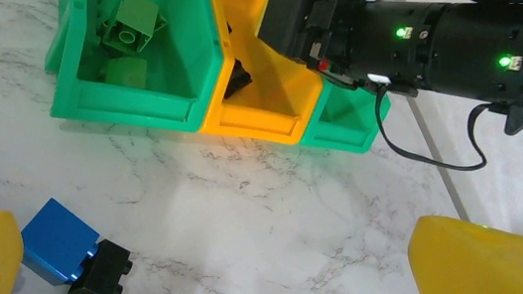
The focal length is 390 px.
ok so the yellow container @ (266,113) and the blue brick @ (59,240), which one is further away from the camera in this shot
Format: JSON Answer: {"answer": "yellow container"}
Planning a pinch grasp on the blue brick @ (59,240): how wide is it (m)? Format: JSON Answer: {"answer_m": 0.038}
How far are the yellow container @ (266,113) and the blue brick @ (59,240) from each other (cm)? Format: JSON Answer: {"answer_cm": 20.8}
